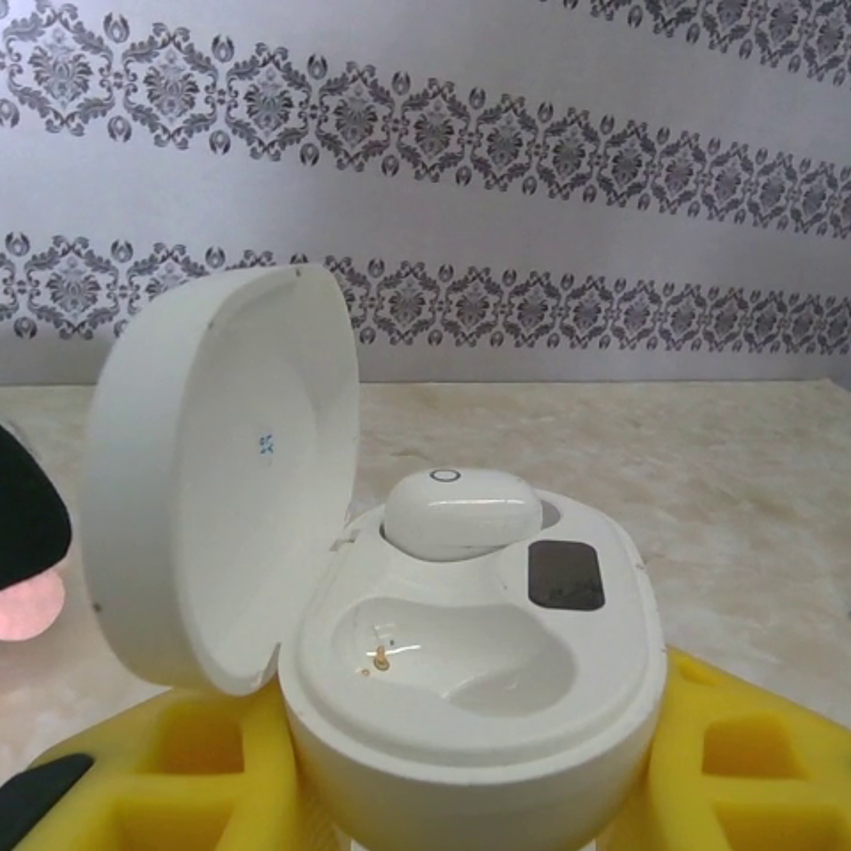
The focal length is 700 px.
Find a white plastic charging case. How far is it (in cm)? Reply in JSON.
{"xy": [224, 426], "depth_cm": 7.5}
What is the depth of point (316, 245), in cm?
51.7
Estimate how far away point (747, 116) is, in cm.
61.7
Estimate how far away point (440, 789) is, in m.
0.056
